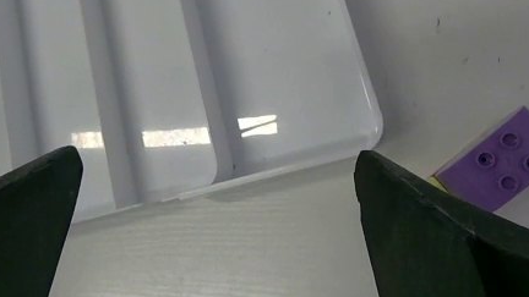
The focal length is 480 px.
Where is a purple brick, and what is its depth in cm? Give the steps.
Pixel: (498, 168)
Edges: (484, 139), (522, 190)
Size in the image = sqrt((522 - 484)^2 + (190 - 139)^2) = 64 px
Actual size ≈ 3.1 cm
Distance from the camera = focal length * actual size / size in the image = 480 * 3.1 / 64 = 23.2 cm
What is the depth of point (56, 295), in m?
0.37
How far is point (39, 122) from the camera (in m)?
0.39
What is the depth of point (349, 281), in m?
0.31
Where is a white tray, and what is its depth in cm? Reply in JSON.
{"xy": [153, 12], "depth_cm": 37.3}
